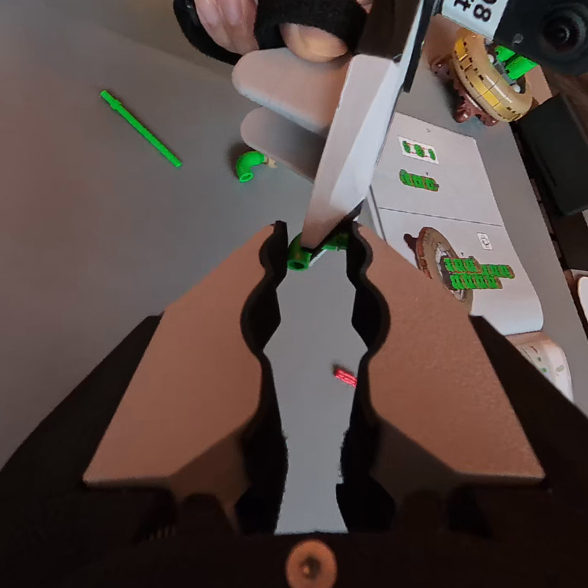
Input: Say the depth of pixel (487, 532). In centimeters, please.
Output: 5.9 cm
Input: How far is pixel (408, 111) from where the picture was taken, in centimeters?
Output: 36.3 cm
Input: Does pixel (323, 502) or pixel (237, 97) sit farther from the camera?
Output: pixel (237, 97)
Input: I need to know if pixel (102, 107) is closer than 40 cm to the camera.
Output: yes
